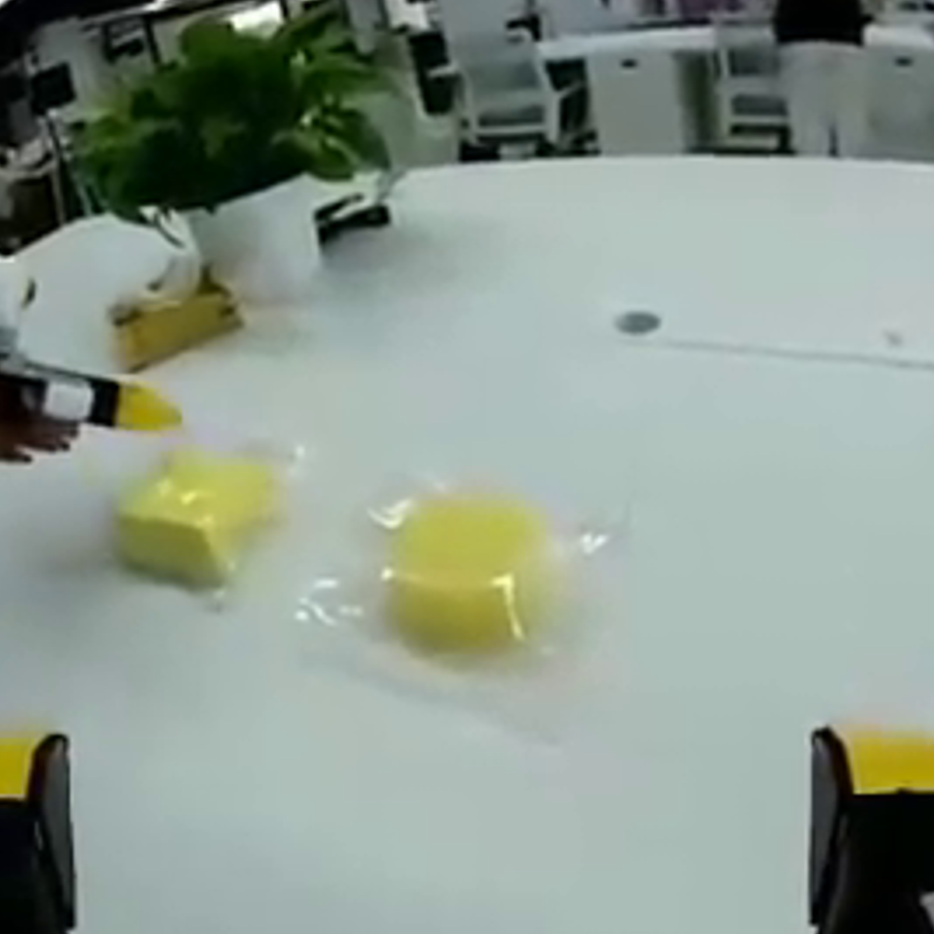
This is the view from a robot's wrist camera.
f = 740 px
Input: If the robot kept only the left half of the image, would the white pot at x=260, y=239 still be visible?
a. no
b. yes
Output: b.
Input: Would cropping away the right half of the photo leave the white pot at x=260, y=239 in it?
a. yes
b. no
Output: a.
